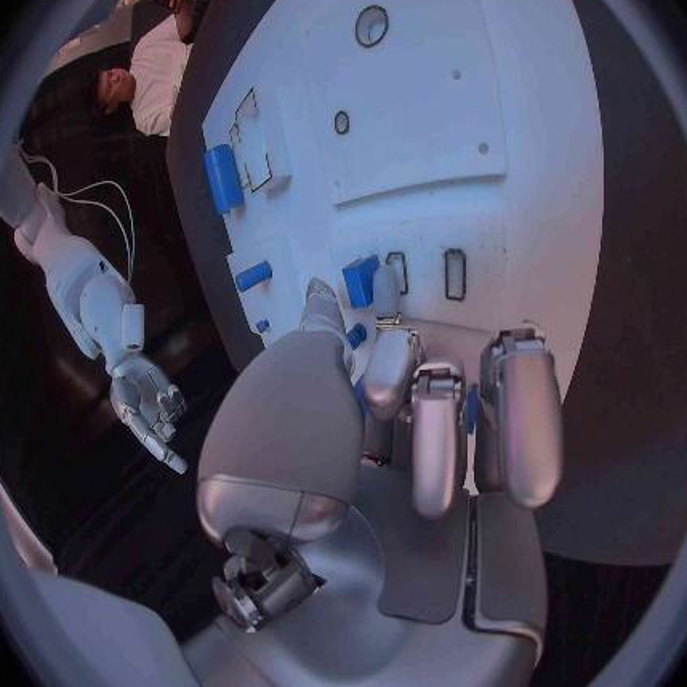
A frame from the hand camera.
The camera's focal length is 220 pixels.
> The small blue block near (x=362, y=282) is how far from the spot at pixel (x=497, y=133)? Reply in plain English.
Close to 10 cm.
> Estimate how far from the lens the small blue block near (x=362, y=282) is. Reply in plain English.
The camera is 13 cm from the small blue block near (x=362, y=282).
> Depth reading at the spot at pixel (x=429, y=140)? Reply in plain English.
Roughly 8 cm.
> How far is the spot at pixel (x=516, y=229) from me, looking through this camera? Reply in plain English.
About 8 cm.
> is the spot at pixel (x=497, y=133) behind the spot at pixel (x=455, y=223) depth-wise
No.
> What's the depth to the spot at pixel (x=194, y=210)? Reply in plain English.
It's about 38 cm away.
